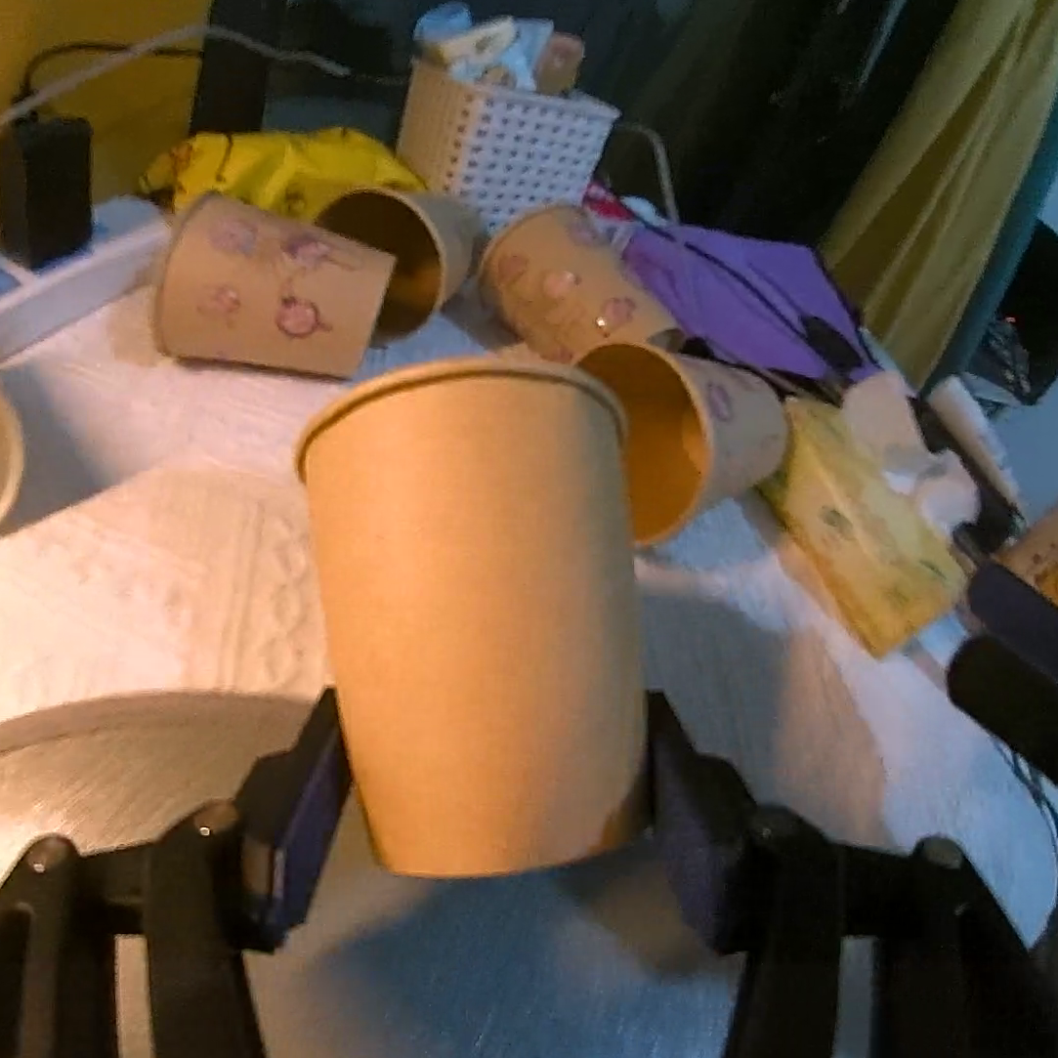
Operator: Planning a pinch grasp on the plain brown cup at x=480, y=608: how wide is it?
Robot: 5.4 cm
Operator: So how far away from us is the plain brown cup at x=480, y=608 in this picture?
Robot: 8.8 cm
